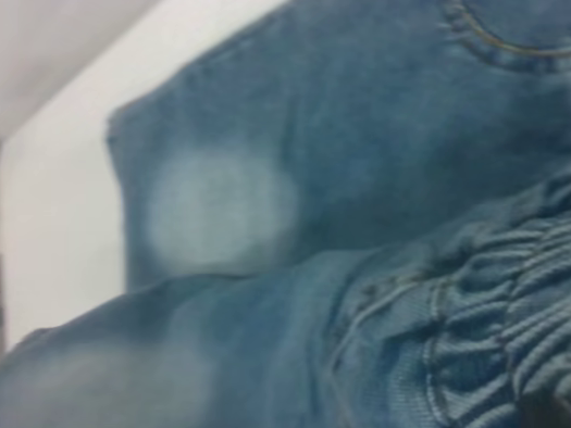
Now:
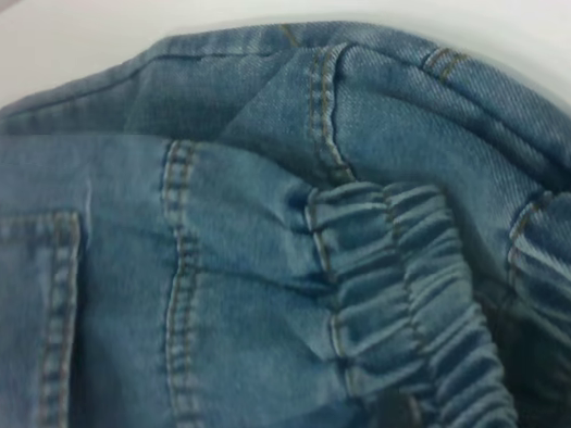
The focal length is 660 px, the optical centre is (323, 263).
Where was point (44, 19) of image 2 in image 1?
out of view
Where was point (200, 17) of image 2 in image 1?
out of view
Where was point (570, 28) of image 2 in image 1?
out of view
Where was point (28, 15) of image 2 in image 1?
out of view
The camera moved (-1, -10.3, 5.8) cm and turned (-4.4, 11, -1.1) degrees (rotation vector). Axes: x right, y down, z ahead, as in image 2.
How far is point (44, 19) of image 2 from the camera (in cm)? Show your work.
Match in image 1: out of view, so can't triangulate
Depth by eye ≈ 39.1 cm
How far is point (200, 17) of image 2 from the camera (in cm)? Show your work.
Match in image 1: out of view, so can't triangulate
Depth by eye ≈ 31.0 cm
